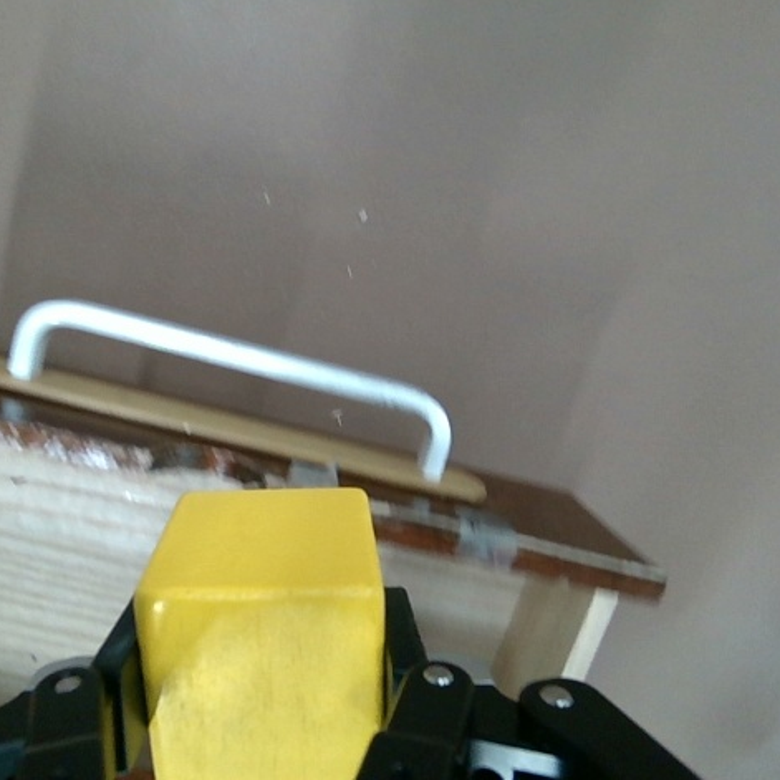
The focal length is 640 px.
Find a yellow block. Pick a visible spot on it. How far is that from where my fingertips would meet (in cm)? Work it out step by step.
Where the fingertips would meet: at (269, 618), depth ≈ 16.4 cm
Yellow block: at (259, 598), depth ≈ 12.7 cm
Forward = object depth - fingertip depth = 12.7 - 16.4 = -3.7 cm
Right of the fingertips ≈ 0.0 cm
Down from the fingertips ≈ -1.7 cm
Total distance = sqrt(forward^2 + right^2 + down^2) = sqrt((-3.7)^2 + 0.0^2 + (-1.7)^2) = 4.1 cm
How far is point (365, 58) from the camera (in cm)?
34.4
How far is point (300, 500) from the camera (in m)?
0.165
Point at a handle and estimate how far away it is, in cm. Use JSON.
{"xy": [52, 315], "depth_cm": 22.8}
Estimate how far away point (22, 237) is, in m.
0.361
